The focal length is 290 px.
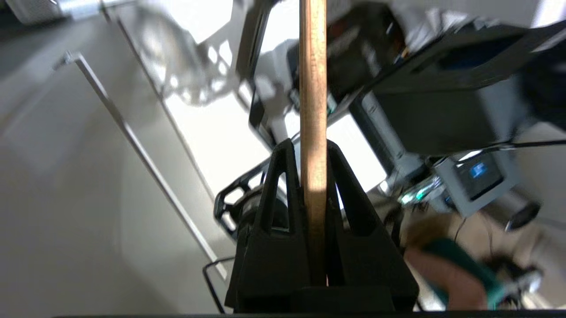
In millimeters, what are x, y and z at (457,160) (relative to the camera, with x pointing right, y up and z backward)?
(271, 7, -444)

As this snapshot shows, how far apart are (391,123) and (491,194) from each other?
20.8 centimetres

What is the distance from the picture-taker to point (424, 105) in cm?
35.4

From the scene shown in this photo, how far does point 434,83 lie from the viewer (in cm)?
33.5

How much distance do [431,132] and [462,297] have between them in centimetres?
99.2

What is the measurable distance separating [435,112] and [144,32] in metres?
0.782

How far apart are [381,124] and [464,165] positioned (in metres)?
0.147

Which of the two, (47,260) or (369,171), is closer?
(47,260)

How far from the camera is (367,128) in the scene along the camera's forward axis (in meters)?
0.450

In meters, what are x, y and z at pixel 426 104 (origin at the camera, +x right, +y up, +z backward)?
(0.175, 0.075, -0.349)

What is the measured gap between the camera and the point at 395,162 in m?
0.472

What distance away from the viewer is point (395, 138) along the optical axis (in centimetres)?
45.2

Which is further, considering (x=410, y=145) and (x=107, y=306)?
(x=410, y=145)

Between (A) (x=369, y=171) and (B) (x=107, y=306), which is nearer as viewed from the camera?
(B) (x=107, y=306)

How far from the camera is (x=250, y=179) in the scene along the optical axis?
18.93 inches

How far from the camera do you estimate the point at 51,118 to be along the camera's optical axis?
0.302 m

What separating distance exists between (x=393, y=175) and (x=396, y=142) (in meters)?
0.058

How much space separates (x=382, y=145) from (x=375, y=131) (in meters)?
0.026

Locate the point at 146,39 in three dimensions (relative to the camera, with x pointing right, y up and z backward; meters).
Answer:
(-0.385, 0.352, -0.801)

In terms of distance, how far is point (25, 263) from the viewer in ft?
0.676

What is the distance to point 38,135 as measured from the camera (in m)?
0.272
